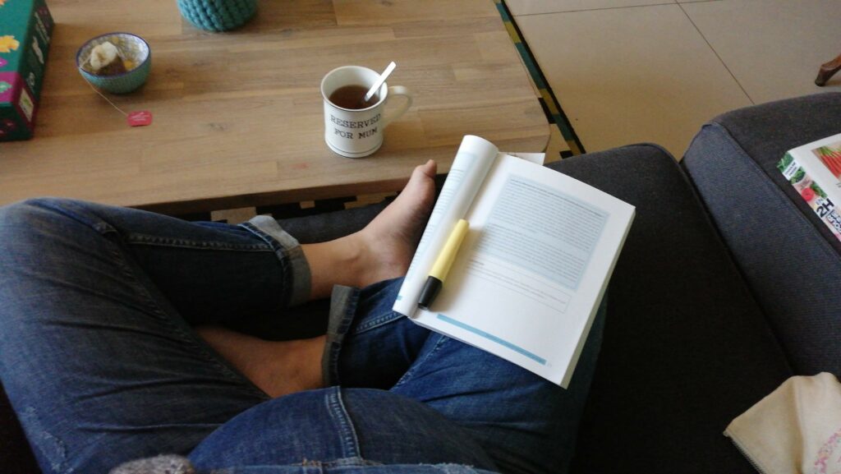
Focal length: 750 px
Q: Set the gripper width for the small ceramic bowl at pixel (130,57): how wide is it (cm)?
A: 10.6 cm.
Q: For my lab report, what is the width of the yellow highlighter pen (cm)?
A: 1.9 cm.
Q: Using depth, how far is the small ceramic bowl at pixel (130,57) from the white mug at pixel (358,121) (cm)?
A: 36.1 cm.
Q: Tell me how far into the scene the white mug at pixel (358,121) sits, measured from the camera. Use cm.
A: 99.0 cm.
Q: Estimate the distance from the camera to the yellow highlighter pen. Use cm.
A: 87.5 cm.
